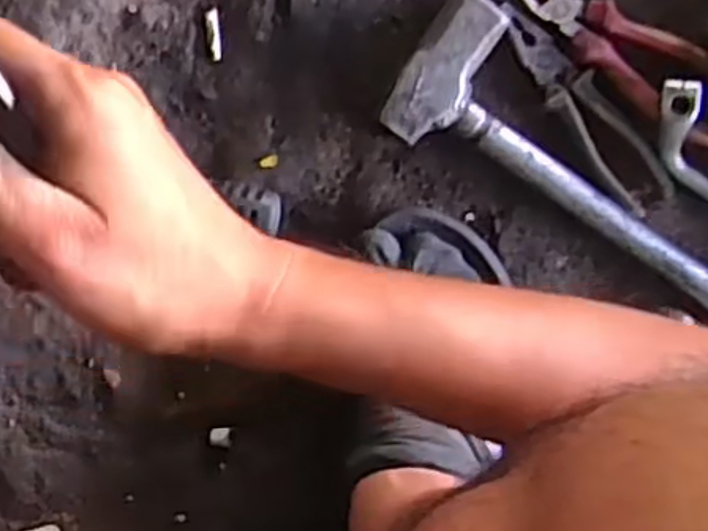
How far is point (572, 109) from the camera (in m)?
0.66
